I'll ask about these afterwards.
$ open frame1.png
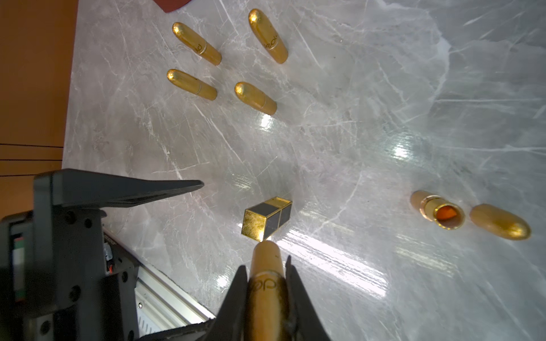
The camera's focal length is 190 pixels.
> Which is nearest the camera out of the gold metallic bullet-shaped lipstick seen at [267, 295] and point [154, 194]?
Should be the gold metallic bullet-shaped lipstick seen at [267, 295].
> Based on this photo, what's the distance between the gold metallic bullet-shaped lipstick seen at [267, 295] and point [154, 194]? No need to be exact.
~0.12 m
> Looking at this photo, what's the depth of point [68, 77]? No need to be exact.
Around 0.50 m.
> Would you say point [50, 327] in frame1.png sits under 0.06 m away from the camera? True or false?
False
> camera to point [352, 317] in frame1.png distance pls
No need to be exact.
Its depth is about 0.21 m.
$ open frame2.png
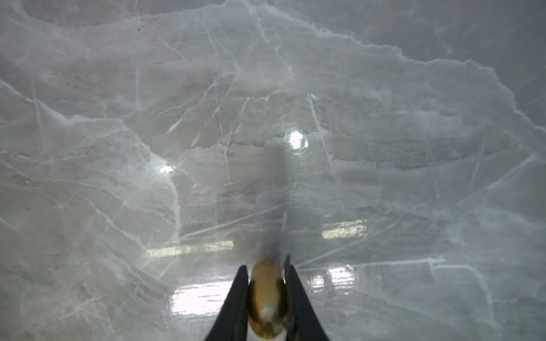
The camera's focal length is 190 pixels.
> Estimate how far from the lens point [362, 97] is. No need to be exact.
It's roughly 0.11 m from the lens.
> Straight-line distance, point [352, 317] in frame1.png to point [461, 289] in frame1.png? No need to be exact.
About 0.10 m apart.
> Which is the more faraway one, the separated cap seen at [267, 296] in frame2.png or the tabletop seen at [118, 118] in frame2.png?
The tabletop, it's more distant.
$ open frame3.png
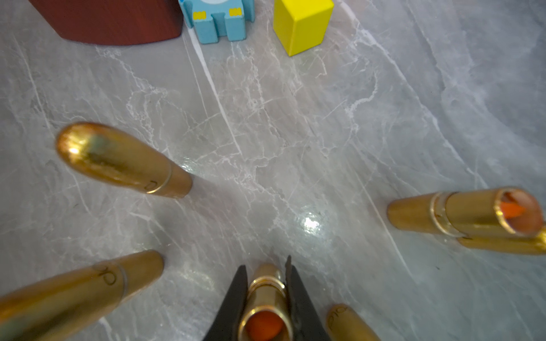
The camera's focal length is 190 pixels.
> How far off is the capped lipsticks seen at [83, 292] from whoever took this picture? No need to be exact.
It's roughly 0.06 m from the lens.
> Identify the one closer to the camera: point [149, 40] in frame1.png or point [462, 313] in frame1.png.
The closer one is point [462, 313] in frame1.png.
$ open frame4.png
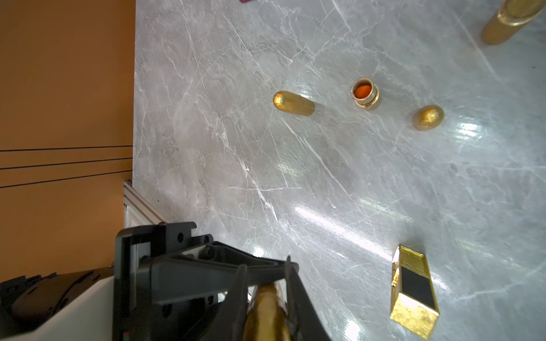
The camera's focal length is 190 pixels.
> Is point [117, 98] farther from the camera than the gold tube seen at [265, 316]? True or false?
True
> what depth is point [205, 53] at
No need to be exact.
Close to 0.32 m.
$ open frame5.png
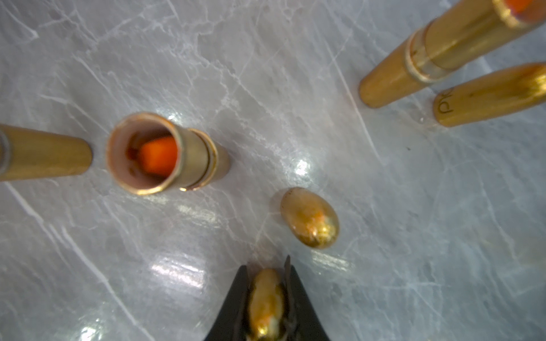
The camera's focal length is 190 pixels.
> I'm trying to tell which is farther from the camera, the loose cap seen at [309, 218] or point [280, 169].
Point [280, 169] is farther.
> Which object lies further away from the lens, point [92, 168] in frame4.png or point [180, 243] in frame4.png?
The farther one is point [92, 168] in frame4.png.
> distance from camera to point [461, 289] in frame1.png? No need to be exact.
It's roughly 0.17 m from the lens.
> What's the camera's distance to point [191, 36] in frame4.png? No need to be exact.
I'd say 0.34 m.
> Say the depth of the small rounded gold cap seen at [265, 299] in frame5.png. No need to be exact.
Estimated at 0.08 m.
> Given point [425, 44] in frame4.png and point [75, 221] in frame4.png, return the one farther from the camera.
Probably point [75, 221] in frame4.png.
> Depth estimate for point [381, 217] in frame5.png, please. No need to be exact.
Point [381, 217] in frame5.png sits about 0.10 m away.
